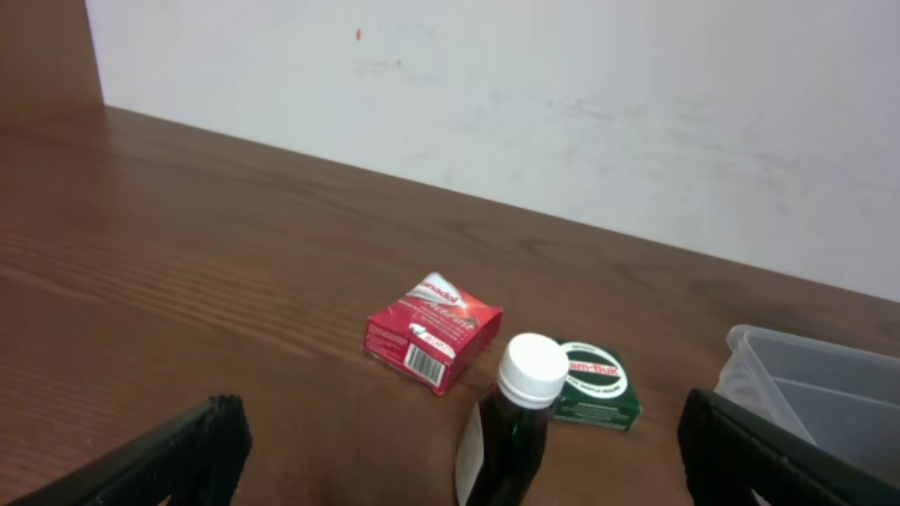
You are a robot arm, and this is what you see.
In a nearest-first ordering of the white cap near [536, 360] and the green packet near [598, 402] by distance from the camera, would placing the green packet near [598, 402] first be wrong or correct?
Wrong.
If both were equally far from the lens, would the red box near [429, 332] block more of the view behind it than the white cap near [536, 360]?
Yes.
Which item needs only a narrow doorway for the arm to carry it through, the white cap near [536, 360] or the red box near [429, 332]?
The white cap.
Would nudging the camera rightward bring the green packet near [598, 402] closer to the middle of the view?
Yes.
